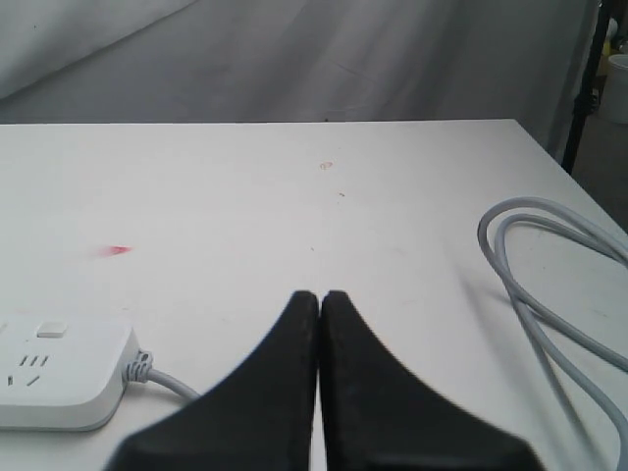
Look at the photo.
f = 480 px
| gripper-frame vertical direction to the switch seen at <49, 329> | down |
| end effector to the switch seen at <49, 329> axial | 172 mm |
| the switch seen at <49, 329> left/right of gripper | left |
